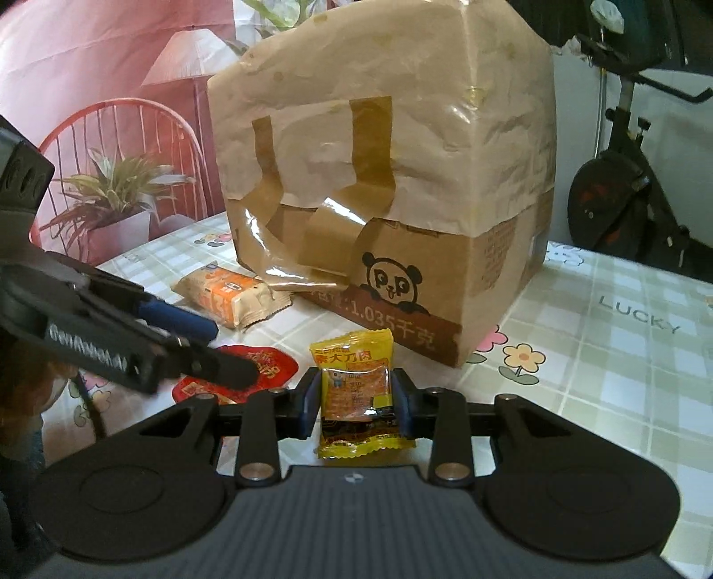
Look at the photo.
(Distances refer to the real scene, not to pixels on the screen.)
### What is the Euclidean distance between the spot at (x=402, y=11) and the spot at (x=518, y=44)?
7.4 centimetres.

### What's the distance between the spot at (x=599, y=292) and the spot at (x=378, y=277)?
23.0 centimetres.

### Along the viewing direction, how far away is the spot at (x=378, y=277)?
21.7 centimetres.

